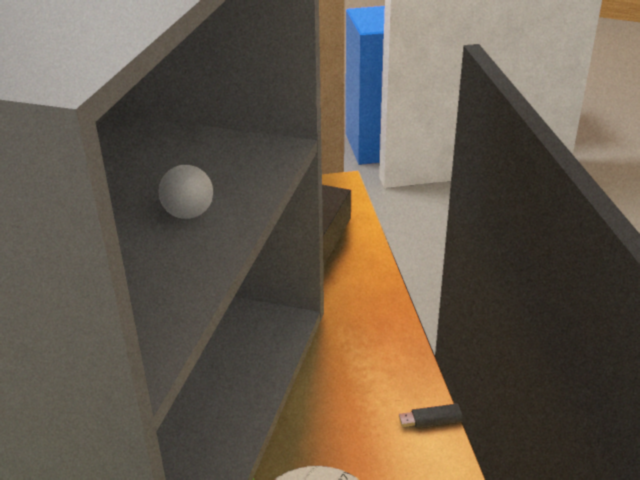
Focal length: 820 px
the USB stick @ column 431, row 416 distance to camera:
71.6 cm
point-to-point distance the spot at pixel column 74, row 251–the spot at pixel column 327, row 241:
53.5 cm
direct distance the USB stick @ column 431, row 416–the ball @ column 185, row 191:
29.9 cm
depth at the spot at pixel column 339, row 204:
93.0 cm
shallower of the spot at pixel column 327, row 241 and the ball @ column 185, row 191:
The ball @ column 185, row 191
